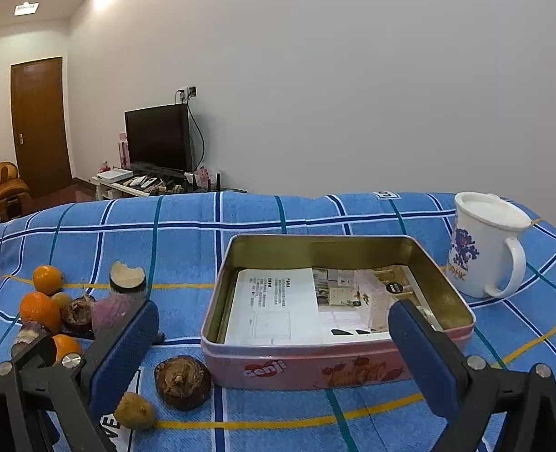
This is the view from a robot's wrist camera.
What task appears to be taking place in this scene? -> A gripper appears to be positioned to handle items on a table, although it is not clear exactly which task is under way.
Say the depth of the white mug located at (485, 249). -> 0.229 m.
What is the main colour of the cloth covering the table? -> The cloth is mainly blue.
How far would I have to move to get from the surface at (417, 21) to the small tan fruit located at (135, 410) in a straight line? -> Close to 1.377 m.
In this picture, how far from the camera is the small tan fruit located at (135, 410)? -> About 0.130 m.
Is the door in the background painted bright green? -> No, the door is brown.
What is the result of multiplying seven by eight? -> Fifty-six.
